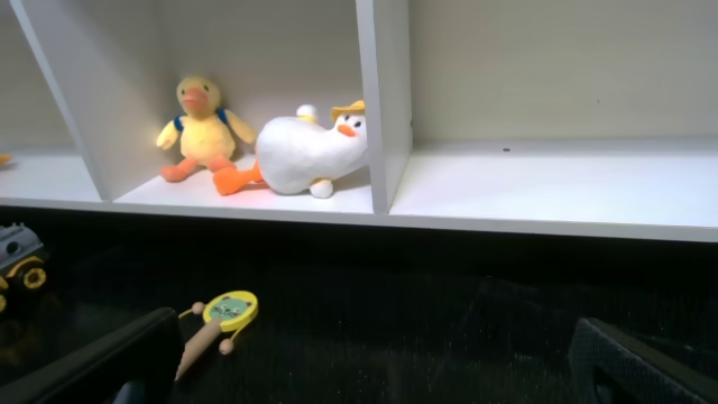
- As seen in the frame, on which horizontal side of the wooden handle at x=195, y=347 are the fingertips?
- Right.
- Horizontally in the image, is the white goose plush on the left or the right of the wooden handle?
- Right.
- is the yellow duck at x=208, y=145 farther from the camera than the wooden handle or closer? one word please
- Farther.
